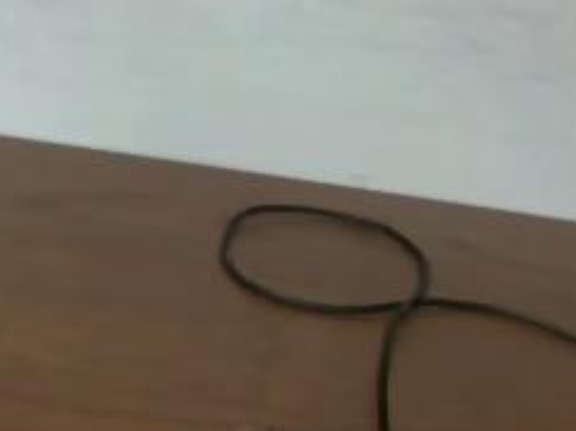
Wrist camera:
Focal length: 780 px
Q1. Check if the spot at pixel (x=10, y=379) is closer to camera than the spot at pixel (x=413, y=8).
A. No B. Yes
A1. B

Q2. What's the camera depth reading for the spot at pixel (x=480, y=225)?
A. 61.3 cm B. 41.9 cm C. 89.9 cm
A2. A

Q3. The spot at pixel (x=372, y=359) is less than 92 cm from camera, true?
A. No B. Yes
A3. B

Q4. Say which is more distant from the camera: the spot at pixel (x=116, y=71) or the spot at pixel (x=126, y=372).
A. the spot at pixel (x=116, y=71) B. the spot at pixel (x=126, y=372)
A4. A

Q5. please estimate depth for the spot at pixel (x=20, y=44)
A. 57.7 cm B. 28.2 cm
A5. A

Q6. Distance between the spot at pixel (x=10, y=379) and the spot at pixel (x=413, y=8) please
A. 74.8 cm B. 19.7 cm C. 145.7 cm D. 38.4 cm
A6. D

